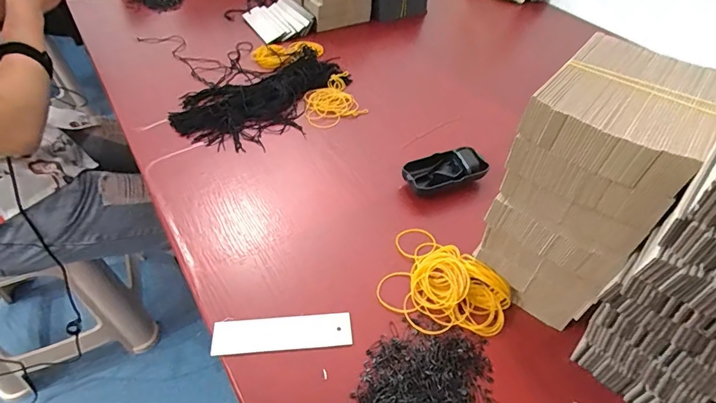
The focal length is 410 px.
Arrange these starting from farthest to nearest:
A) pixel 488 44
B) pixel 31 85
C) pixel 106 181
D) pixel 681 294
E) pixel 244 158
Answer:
pixel 488 44, pixel 106 181, pixel 31 85, pixel 244 158, pixel 681 294

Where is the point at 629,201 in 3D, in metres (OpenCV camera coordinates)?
(0.184, 0.000, 0.276)

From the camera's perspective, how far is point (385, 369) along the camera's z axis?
0.361 metres

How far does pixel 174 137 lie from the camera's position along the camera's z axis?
0.565 meters

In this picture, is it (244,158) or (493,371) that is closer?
(493,371)

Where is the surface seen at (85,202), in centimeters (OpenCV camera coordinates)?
(-50.5, 0.2, 75.5)

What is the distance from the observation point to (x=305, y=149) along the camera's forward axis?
557mm

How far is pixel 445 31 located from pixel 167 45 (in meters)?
0.643

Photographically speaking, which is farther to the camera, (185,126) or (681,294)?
(185,126)

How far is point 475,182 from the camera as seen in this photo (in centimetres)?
51.1

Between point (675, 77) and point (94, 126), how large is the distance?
0.993 m

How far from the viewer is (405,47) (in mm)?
870

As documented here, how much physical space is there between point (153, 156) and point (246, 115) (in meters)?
0.137

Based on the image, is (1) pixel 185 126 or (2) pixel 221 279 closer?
(2) pixel 221 279

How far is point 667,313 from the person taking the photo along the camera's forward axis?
10.91 inches

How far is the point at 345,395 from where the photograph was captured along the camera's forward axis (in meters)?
0.348

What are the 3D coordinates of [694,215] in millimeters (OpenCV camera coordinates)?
(173, 7, 210)

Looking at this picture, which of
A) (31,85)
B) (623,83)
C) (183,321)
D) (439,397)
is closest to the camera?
(623,83)

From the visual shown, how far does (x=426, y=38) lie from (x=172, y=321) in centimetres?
104.8

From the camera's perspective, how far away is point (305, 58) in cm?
68.1

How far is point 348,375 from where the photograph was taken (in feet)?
1.180

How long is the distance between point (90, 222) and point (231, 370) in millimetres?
577

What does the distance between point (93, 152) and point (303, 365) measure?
761 mm
